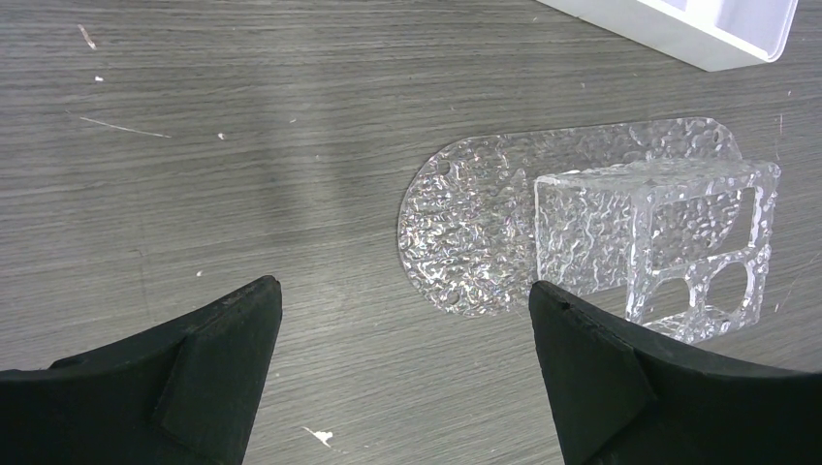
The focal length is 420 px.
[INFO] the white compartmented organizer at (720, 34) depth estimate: 25.4 cm
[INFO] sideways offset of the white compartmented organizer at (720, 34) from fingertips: 19.3 cm right
